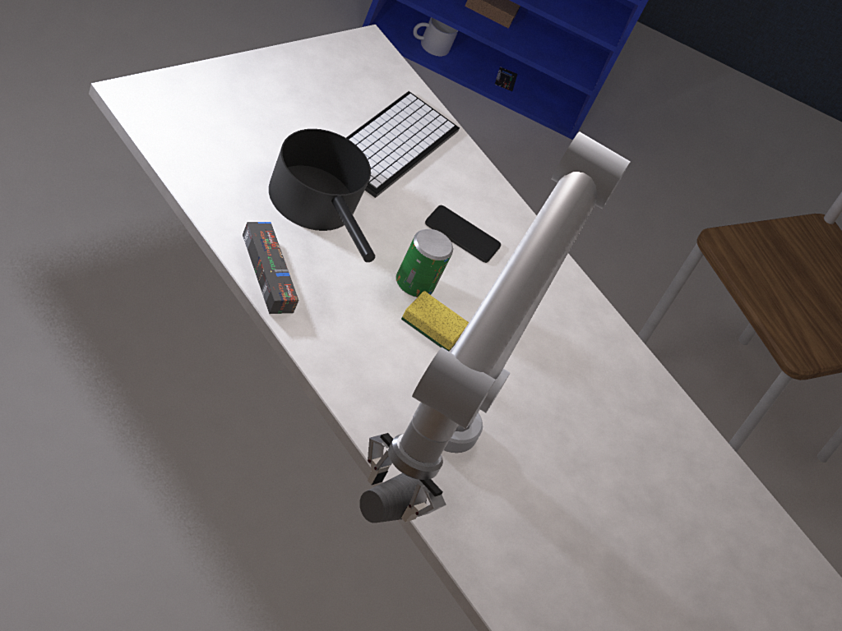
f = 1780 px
camera depth of the keyboard at (x=400, y=140)	11.3 feet
the can at (x=424, y=262) → the pot at (x=321, y=183) length	1.0 feet
point-to-point distance the cup at (x=388, y=499)–the keyboard at (x=400, y=140)	3.8 feet
depth of the can at (x=424, y=262)	10.2 feet
